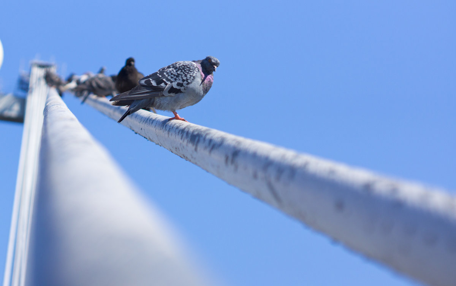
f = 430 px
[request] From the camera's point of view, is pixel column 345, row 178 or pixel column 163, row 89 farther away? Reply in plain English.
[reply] That would be pixel column 163, row 89.
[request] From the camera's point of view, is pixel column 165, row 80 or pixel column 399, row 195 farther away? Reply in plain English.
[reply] That would be pixel column 165, row 80.
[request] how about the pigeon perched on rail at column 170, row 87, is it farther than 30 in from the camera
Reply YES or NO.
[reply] YES
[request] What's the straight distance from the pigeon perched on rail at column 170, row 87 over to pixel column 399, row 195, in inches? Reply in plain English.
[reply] I'd say 30.5 in.
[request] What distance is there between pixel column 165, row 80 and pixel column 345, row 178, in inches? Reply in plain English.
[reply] My estimate is 29.7 in.
